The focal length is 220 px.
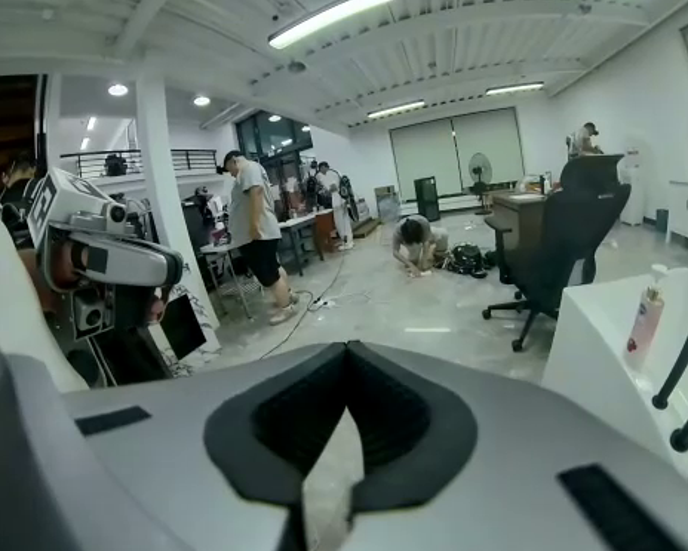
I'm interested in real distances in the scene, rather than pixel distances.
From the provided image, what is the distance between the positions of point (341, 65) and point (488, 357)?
371.2cm

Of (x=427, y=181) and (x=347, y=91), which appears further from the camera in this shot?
(x=427, y=181)

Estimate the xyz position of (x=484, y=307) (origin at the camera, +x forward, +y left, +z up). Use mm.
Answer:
(1607, -1086, -278)

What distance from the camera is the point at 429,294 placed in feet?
6.670

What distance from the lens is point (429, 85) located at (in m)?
2.981

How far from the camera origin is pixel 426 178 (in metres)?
4.532

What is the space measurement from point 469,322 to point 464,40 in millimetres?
3467

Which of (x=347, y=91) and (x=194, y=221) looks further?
(x=347, y=91)

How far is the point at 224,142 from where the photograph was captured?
21.796 feet

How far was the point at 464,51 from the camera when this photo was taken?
200.3 centimetres

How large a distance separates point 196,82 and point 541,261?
342.5 cm

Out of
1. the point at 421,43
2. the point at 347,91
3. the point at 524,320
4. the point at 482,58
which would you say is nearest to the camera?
the point at 524,320

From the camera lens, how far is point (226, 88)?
2.009 metres

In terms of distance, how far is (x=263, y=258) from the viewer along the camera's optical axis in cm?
184.9

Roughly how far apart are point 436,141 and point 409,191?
1.449 meters

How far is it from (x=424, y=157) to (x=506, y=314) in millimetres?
4812

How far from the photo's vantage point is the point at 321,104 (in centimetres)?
358.6

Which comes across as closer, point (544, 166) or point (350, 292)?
point (350, 292)

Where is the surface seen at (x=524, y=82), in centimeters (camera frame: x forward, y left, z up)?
(270.0, -367.5, 368.8)

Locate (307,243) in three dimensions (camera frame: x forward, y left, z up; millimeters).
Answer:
(3873, 638, 550)

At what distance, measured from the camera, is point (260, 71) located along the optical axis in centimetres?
207.8

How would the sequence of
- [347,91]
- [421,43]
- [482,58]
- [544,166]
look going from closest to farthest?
1. [421,43]
2. [482,58]
3. [347,91]
4. [544,166]

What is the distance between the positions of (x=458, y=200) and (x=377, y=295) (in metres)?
4.309
